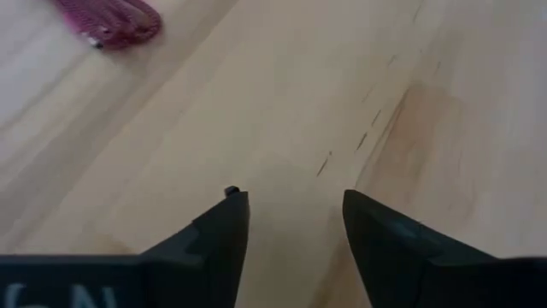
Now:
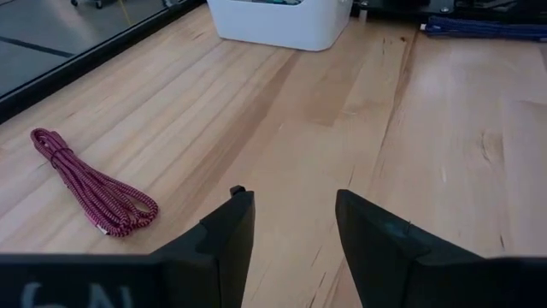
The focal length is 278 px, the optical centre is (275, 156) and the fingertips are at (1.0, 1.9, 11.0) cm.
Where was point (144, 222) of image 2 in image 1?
[142, 37]
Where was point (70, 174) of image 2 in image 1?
out of view
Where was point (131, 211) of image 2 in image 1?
[127, 20]
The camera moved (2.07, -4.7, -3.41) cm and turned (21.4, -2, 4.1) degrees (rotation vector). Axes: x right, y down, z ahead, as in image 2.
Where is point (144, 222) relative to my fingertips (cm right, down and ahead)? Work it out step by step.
Same point in image 1: (142, 37)
Lens distortion: small
Corrected for the turn = (142, 37) rotated by (-21.4, 2, -4.1) degrees = (159, 157)
Parallax in y = 157 - 222 = -65 px
Pixels from centre = 157 - 156 = 1 px
Depth = (focal length * move down - pixels from centre * move ahead) / parallax = (278 * (-4.7) - 1 * (-3.41)) / (-65) = (-1306.6 - (-3.41)) / (-65) = -1303.19 / (-65) = 20.0 cm
Right of the camera = (x - centre x) * depth / focal length = (144 - 275) * 20.0 / 278 = -9.4 cm
Down from the camera = (y - centre y) * depth / focal length = (222 - 156) * 20.0 / 278 = 4.7 cm
From the fingertips = (right, down, depth) - fingertips = (-9.4, 4.7, 20.0) - (1.0, 1.9, 11.0) = (-10.4, 2.8, 9.0) cm
Is that point where the fingertips would close? no
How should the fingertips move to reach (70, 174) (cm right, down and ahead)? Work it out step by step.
Same point in image 1: out of view, so can't triangulate
Depth by eye ~ 22.5 cm
Right of the camera ~ -16.8 cm
Down from the camera ~ 1.4 cm
From the fingertips = (right, down, depth) - fingertips = (-16.8, 1.4, 22.5) - (1.0, 1.9, 11.0) = (-17.8, -0.5, 11.5) cm
Is that point where the fingertips would close? no
